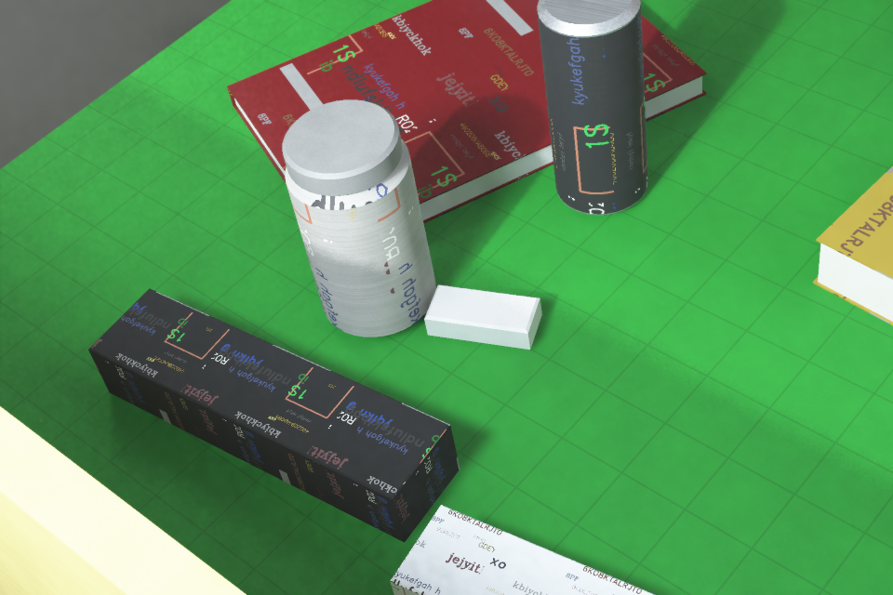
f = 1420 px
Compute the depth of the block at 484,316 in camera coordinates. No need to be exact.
Roughly 75 cm from the viewpoint.

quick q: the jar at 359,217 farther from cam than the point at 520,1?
no

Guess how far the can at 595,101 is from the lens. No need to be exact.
It's 74 cm away.

